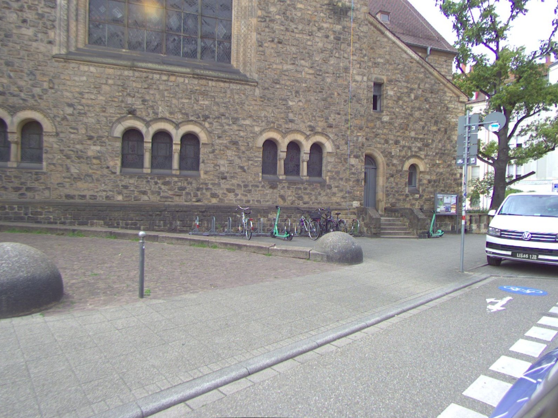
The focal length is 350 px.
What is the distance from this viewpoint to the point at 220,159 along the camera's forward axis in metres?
13.2

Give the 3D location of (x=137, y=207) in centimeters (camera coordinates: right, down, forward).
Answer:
(-507, -4, 1203)

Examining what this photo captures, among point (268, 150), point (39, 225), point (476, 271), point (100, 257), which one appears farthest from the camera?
point (268, 150)

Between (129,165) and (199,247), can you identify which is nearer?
(199,247)

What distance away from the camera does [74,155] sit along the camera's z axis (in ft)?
37.4

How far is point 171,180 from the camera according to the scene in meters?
12.5

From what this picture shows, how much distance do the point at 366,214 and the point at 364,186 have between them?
8.59ft

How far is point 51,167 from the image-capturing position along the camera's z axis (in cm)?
1117

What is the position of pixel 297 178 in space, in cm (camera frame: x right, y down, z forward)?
(73, -121, 1424)

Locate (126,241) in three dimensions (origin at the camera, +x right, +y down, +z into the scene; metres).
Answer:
(-4.16, 0.85, 9.15)

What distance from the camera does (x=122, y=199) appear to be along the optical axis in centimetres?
1199

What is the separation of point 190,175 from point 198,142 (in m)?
1.38

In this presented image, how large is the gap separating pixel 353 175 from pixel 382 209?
2877mm

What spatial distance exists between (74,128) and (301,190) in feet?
28.3

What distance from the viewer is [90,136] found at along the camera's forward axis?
37.8 feet

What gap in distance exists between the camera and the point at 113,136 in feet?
38.7

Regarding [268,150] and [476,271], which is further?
[268,150]

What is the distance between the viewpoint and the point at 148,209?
12173 mm

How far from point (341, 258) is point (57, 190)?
378 inches

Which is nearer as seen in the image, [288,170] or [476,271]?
[476,271]

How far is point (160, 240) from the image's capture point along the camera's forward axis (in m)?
9.49

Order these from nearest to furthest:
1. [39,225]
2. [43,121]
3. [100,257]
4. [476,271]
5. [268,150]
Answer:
1. [100,257]
2. [476,271]
3. [39,225]
4. [43,121]
5. [268,150]

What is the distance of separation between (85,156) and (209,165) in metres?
4.33
